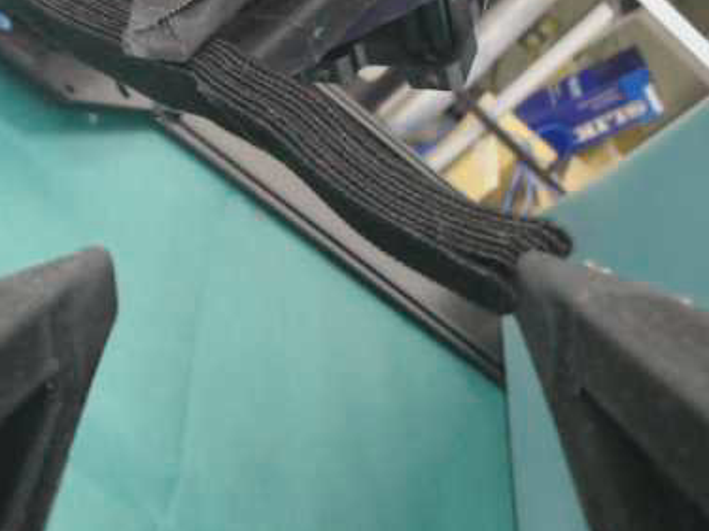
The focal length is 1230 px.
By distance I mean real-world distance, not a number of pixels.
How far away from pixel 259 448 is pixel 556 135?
1998 mm

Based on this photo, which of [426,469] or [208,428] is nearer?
[208,428]

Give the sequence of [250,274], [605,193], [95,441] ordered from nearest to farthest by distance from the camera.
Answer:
[95,441] < [250,274] < [605,193]

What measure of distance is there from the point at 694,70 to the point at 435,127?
56.2 cm

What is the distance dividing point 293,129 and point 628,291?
0.065 metres

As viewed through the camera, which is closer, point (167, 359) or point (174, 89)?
point (174, 89)

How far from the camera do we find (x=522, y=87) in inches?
94.59

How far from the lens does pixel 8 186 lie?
0.542 metres

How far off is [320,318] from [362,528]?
0.437 feet

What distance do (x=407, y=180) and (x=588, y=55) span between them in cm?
235.3

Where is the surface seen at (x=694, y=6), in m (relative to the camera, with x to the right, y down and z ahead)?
(0.639, -0.487, 2.298)

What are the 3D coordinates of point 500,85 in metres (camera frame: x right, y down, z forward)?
(0.310, -0.382, 2.602)

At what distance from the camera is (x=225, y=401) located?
1.854 feet

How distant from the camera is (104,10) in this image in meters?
0.194

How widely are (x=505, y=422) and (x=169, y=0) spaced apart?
60.1cm

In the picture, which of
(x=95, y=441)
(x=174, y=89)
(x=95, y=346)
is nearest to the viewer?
(x=95, y=346)

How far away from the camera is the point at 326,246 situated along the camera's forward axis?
70.9cm

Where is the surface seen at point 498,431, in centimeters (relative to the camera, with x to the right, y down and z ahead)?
(8.7, 10.1, 74.5)

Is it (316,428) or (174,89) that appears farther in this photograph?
(316,428)

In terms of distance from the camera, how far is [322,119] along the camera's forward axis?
0.596ft

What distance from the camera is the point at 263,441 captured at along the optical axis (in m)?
0.568

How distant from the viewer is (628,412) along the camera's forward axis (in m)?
0.121

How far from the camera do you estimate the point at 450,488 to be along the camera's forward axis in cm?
66.6
